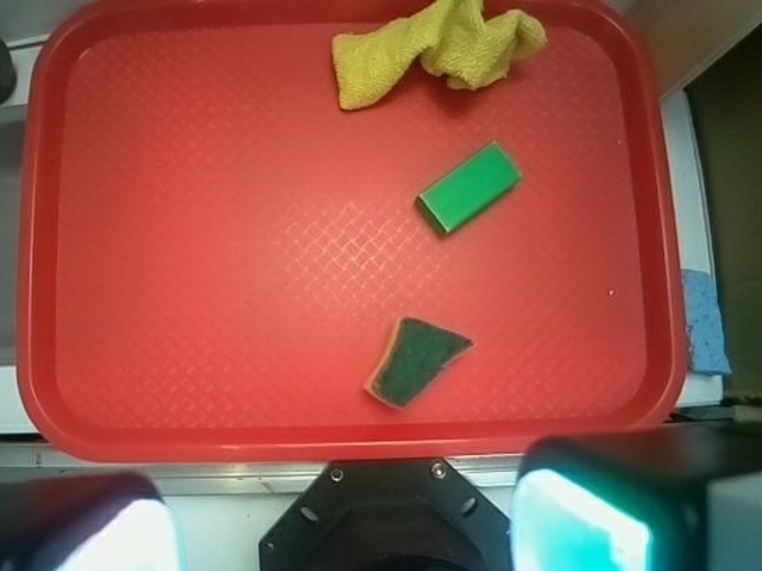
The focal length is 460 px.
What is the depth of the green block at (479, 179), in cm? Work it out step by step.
Real size ~ 6.5 cm
Edges: (429, 218), (509, 158)
Size in pixels = sqrt((509 - 429)**2 + (218 - 158)**2) = 100 px
Distance = focal length * real size / size in pixels = 460 * 6.5 / 100 = 29.9 cm
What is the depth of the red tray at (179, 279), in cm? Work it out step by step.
Real size ~ 42.0 cm
Edges: (21, 231), (674, 231)
Size in pixels = 674 - 21 = 653 px
Distance = focal length * real size / size in pixels = 460 * 42.0 / 653 = 29.6 cm
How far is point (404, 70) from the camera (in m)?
0.279
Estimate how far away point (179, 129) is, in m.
0.299
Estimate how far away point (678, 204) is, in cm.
31.2
